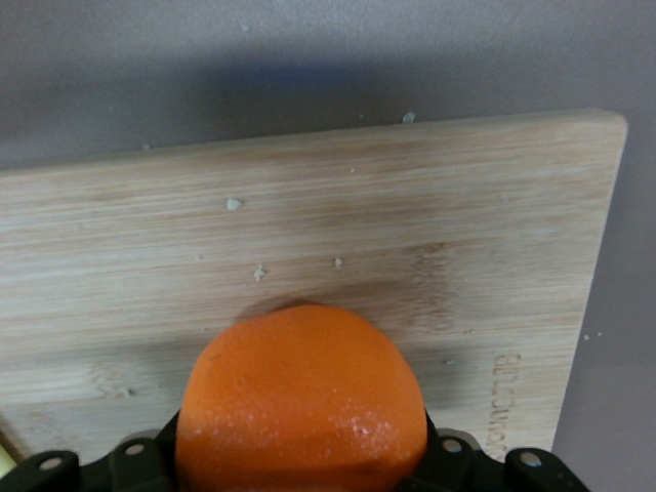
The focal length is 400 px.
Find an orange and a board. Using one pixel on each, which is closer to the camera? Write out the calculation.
Orange: pixel (303, 400), depth ≈ 10.0 cm
Board: pixel (452, 231), depth ≈ 12.4 cm
Depths: 10.0 < 12.4
Closer to the camera: orange
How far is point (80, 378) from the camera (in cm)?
15.1
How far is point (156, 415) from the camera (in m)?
0.161
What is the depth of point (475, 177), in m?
0.116
